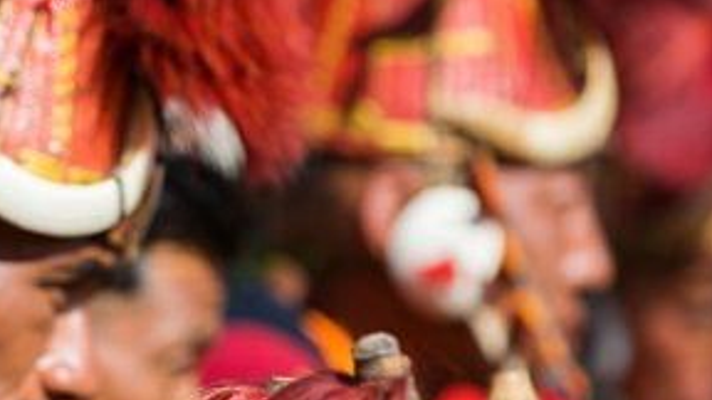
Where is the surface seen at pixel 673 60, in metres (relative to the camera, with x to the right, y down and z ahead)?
(0.69, -0.30, 13.01)

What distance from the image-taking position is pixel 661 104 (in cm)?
1315

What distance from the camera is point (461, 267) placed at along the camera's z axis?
10910mm

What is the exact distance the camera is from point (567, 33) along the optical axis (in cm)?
1178

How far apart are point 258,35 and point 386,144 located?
2.83 m

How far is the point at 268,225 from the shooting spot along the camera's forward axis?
1166cm

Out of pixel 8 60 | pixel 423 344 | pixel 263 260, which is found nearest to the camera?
pixel 8 60

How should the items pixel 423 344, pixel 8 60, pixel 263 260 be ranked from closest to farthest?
pixel 8 60, pixel 423 344, pixel 263 260

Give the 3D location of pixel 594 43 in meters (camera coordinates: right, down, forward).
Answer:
(0.47, -0.31, 11.83)

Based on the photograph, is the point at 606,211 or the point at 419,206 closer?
the point at 419,206

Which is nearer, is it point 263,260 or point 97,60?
point 97,60

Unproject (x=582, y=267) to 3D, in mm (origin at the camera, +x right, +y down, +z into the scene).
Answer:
(442, 133, 11684)

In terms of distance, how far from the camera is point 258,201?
1016 centimetres

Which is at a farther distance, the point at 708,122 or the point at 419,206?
the point at 708,122

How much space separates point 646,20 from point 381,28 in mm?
1393

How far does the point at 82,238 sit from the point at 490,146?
10.1ft

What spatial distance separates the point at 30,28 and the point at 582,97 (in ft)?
12.2

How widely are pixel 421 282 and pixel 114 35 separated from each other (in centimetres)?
273

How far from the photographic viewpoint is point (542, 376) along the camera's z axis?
11353 mm

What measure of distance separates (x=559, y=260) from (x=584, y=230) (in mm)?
220

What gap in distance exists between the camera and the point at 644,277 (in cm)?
1406

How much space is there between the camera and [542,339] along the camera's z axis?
11181 millimetres

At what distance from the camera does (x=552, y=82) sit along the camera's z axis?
38.0 feet
